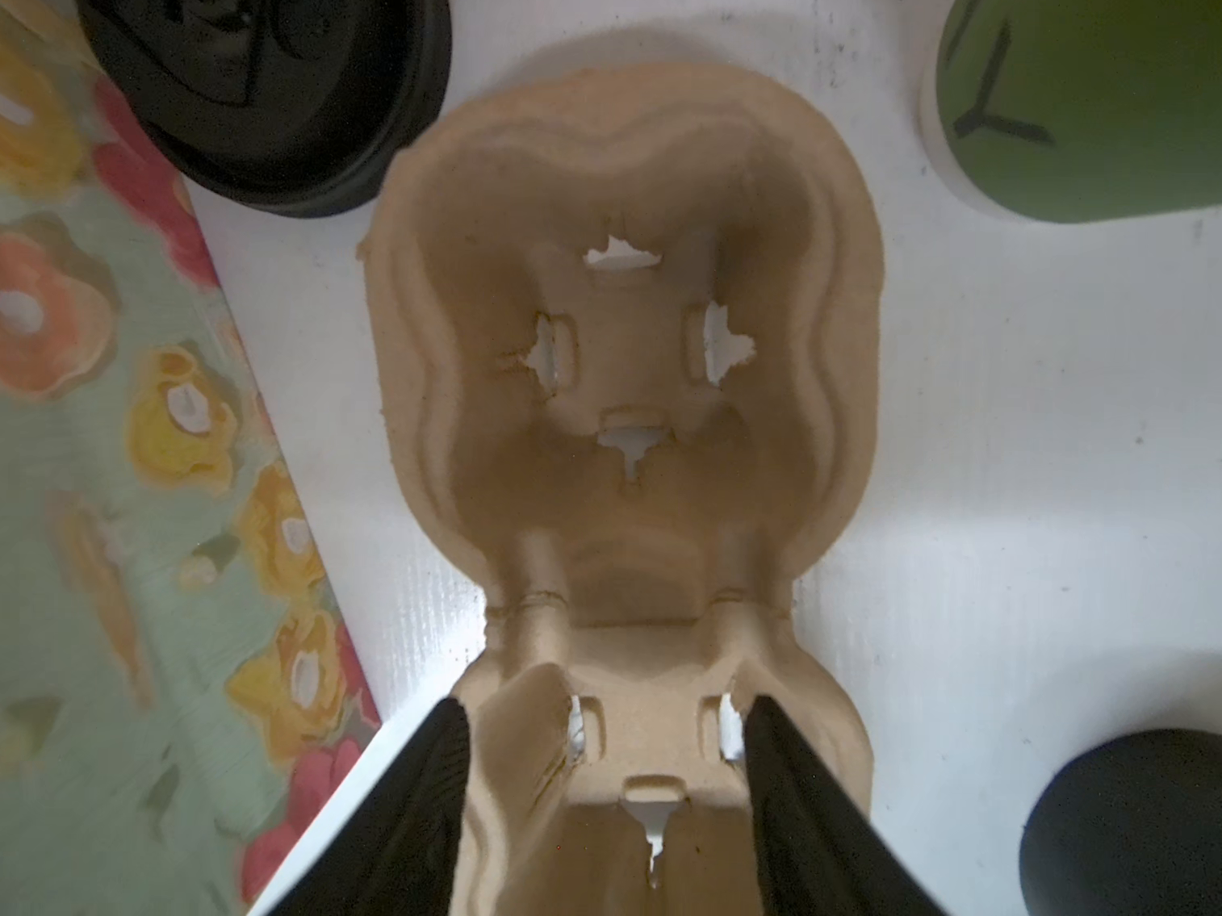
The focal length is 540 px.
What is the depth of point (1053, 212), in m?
0.121
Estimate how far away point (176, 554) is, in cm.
13.5
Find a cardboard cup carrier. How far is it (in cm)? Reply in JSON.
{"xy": [617, 351], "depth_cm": 15.5}
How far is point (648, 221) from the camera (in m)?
0.134
